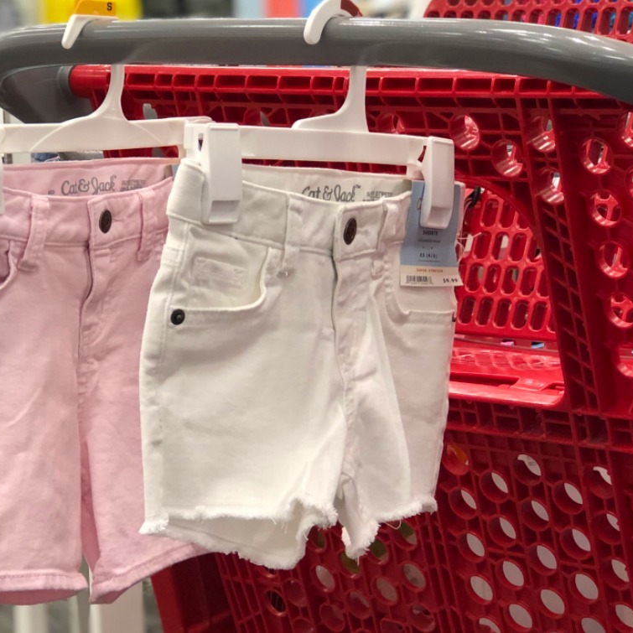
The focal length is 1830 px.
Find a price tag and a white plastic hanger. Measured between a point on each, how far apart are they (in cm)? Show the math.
Price tag: pixel (431, 245), depth ≈ 133.7 cm
White plastic hanger: pixel (59, 134), depth ≈ 143.1 cm
Difference in the image plane ≈ 29.2 cm
Depth difference = 143.1 - 133.7 = 9.4 cm
Distance = √(difference in the image plane² + depth difference²) = √(29.2² + 9.4²) = 30.7 cm
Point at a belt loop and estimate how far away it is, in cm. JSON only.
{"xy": [34, 236], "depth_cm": 137.1}
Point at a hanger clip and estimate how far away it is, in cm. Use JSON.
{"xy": [217, 168], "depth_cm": 122.5}
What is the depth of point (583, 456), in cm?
134.5
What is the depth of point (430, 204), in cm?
131.4
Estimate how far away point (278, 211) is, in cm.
125.6
